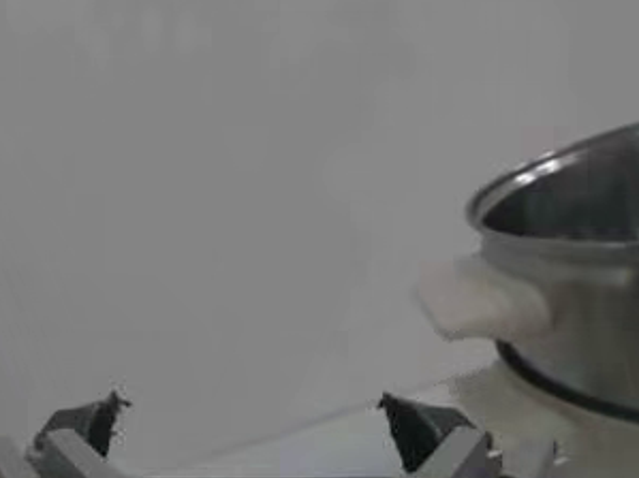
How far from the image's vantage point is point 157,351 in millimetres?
644

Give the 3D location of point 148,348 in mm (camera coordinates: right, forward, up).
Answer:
(-160, 641, -103)

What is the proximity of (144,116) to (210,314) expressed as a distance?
0.191 m

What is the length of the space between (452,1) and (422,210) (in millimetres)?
186

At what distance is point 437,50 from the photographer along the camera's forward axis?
0.646 metres

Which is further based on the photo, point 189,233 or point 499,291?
point 189,233

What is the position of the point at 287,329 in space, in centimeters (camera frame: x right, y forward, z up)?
(-3.2, 66.5, -8.6)

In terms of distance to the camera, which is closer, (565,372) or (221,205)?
(565,372)

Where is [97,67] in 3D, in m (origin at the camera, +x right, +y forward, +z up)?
(-0.193, 0.589, 0.149)

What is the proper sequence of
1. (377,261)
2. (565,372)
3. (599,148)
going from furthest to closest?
(377,261)
(599,148)
(565,372)

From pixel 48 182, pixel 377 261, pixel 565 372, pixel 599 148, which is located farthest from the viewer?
pixel 377 261

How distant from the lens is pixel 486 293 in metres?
0.331

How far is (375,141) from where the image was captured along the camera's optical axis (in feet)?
2.136

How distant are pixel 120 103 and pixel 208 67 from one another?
0.083 m

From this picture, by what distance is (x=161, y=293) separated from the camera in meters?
0.635

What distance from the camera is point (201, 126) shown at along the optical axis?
0.617 meters

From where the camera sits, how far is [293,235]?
65.1 centimetres

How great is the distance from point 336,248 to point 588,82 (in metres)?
0.272

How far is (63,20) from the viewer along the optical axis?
57.7 cm

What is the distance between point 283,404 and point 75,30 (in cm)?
39.2

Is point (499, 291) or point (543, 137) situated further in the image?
point (543, 137)

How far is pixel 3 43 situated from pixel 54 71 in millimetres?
49

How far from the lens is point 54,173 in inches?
23.49
